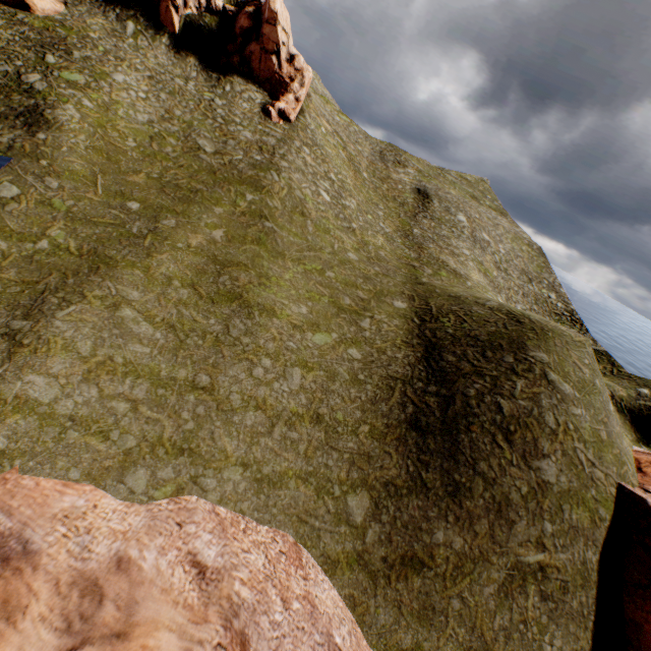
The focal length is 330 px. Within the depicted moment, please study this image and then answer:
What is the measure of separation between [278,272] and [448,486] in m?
17.3

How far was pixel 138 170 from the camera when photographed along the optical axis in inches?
981

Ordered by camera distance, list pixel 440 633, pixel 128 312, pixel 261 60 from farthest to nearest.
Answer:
pixel 261 60
pixel 128 312
pixel 440 633

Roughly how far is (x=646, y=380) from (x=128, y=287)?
50225mm

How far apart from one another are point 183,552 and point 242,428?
560cm

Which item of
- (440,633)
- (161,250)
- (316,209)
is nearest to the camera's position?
(440,633)

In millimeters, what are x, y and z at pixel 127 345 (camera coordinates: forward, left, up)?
(16562, 10067, -1009)

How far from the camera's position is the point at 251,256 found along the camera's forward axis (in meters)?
23.6

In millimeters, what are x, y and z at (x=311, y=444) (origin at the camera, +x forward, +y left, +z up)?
(17562, 741, -6394)

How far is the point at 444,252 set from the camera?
1508 inches

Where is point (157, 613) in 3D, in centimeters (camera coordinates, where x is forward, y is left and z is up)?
(1093, 565, -968)

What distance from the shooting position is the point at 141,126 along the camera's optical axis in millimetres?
27484

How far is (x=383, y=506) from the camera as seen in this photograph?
16609 millimetres

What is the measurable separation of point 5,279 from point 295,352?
15.4 meters

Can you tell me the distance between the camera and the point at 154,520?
12695 mm

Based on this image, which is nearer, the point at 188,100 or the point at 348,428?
the point at 348,428

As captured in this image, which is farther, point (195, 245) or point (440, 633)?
point (195, 245)

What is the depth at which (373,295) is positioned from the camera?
26.9 metres

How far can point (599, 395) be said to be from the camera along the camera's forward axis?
2173 cm

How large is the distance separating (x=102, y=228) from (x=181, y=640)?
21278mm

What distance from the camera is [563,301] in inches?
1869

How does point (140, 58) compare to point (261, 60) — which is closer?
point (140, 58)

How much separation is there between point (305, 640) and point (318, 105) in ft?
191
